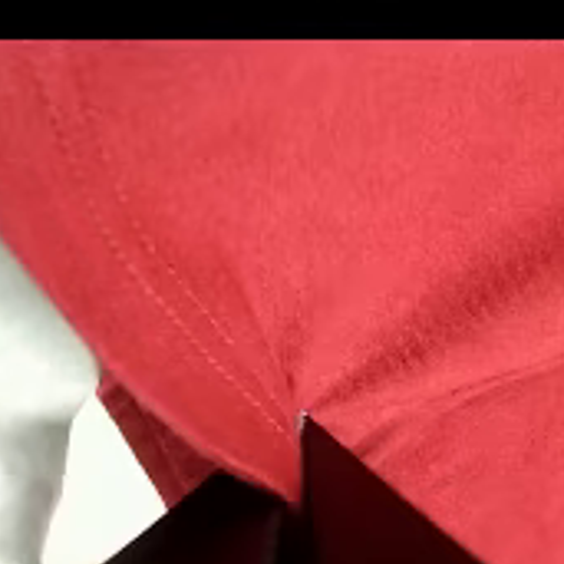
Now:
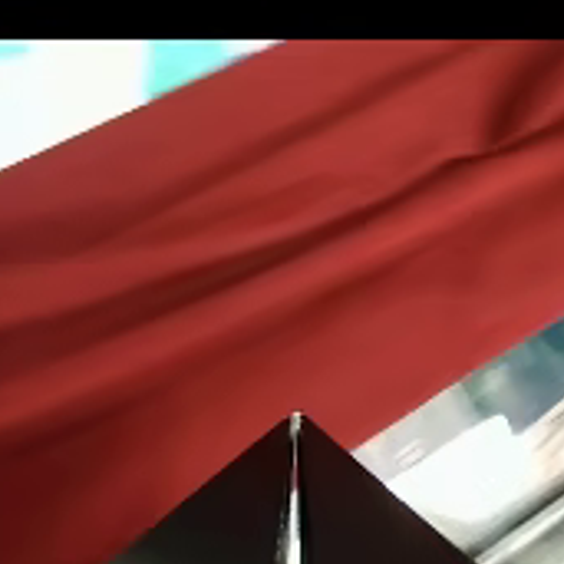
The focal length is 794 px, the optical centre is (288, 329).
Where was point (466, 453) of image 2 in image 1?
out of view
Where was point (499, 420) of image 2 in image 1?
out of view
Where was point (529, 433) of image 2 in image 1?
out of view
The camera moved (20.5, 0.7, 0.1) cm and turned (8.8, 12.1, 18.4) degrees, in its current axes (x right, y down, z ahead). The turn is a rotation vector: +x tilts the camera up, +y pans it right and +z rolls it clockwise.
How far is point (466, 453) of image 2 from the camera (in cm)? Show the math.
In image 1: out of view, so can't triangulate
Estimated depth ≈ 35.0 cm
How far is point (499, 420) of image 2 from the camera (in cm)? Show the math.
In image 1: out of view, so can't triangulate
Estimated depth ≈ 35.1 cm
